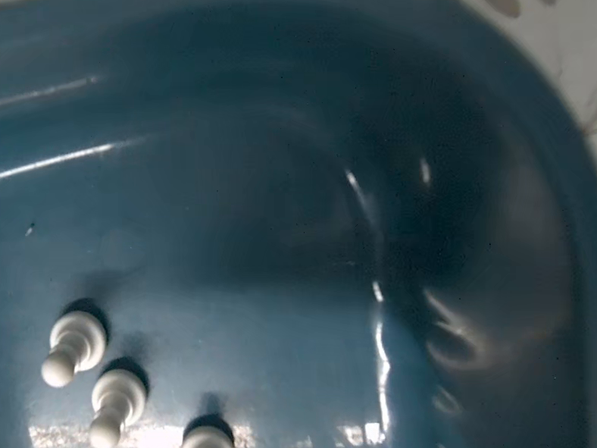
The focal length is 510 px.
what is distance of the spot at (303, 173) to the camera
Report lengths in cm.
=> It's roughly 13.4 cm from the lens.
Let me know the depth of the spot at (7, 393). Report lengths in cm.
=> I'd estimate 13.2 cm.
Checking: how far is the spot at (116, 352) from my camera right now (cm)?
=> About 13.6 cm from the camera.
